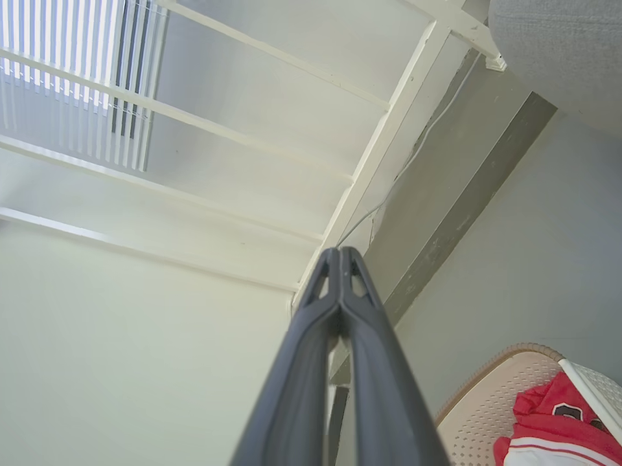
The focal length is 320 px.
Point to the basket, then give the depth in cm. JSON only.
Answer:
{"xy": [486, 401], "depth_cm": 43.5}

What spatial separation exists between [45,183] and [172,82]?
17.12 inches

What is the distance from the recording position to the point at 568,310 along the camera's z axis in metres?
0.452

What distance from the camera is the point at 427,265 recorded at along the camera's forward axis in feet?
2.494

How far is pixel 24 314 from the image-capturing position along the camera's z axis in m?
0.796

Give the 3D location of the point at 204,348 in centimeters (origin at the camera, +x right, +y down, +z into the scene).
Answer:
(-30.2, 33.1, 92.1)

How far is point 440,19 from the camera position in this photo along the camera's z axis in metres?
0.597

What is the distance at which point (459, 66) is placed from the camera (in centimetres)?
80.5

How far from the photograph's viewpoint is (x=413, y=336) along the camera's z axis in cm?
79.5

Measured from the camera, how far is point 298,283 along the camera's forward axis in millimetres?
994

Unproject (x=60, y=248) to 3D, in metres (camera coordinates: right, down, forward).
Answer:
(-0.659, 0.040, 0.856)

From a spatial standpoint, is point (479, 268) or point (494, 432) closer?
point (494, 432)

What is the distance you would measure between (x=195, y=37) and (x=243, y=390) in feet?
3.199

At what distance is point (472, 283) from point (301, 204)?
0.605 meters

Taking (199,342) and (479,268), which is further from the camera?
(199,342)

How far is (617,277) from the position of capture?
400 millimetres

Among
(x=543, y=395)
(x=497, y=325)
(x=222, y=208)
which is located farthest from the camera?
(x=222, y=208)

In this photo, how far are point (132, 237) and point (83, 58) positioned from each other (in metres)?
0.455
